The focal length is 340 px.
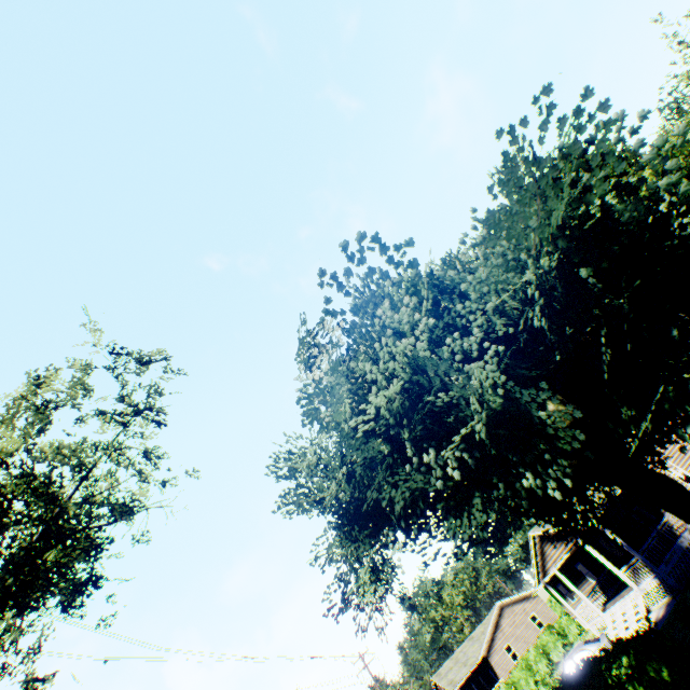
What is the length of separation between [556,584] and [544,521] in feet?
107

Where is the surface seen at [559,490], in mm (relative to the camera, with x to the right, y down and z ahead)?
(7027, 4761, 11328)

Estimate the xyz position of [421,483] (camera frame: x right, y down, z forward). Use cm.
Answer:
(167, 304, 758)

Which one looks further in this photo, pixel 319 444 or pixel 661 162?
pixel 319 444

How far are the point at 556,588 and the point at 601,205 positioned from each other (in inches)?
1633

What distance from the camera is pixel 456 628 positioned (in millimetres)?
73375

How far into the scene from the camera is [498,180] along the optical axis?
5.89 meters

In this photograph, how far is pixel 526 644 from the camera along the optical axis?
4034 cm

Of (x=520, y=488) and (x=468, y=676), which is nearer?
(x=520, y=488)

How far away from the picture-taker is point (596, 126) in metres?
4.77

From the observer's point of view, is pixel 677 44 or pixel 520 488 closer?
pixel 520 488

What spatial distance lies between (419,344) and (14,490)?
12929 mm

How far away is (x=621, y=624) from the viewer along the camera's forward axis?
21.0 metres

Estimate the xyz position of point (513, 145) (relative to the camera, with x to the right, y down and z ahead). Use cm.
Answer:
(271, -322, 555)

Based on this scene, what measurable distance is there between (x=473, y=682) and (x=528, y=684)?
2236cm

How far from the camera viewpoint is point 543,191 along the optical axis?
557 cm

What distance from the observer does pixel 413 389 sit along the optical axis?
738 cm

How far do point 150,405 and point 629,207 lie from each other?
54.4 feet

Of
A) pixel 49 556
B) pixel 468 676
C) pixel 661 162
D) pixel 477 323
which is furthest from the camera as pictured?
pixel 468 676

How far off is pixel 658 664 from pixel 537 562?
20.9 meters

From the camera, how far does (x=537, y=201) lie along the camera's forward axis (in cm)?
557

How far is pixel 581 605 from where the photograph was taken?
2444 cm

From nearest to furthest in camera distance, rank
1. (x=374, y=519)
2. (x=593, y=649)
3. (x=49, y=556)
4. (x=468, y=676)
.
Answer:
1. (x=374, y=519)
2. (x=49, y=556)
3. (x=593, y=649)
4. (x=468, y=676)
